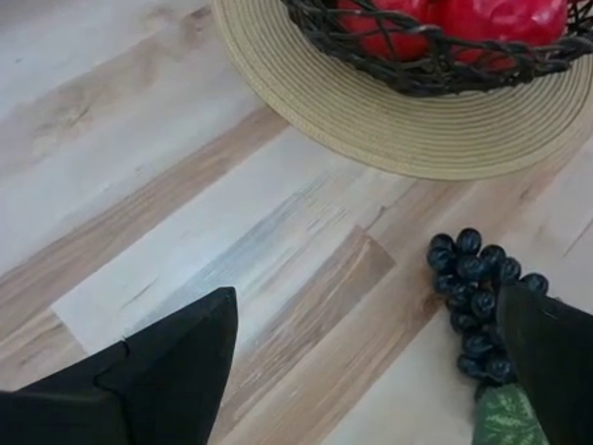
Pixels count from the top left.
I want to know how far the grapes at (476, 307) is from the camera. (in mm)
263 millimetres.
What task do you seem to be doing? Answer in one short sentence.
I seem to be reaching down to pick up some fruit.
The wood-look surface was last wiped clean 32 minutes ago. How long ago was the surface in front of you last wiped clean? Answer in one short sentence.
It was last wiped clean 32 minutes ago.
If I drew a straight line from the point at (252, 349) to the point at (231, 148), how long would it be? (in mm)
147 millimetres.
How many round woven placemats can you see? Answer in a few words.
One round placemat
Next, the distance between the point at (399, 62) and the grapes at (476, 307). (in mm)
162 millimetres.
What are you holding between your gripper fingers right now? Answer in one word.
Nothing
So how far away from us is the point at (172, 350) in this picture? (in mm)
73 millimetres.
